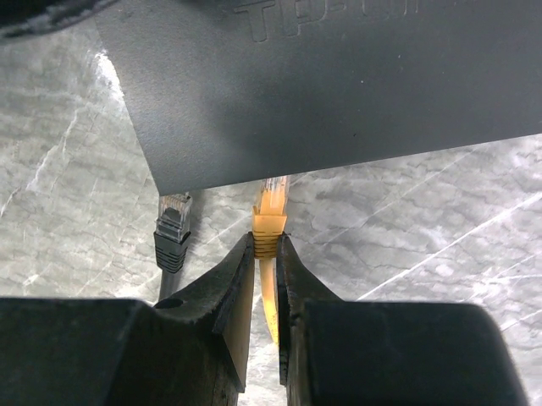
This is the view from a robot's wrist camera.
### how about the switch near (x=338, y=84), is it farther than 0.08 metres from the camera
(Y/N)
Y.

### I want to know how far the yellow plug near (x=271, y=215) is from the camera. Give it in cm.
13.8 centimetres.

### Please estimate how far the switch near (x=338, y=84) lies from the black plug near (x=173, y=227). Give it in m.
0.084 metres.

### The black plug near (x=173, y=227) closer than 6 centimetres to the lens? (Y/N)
N.

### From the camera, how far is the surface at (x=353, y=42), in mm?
100 millimetres.

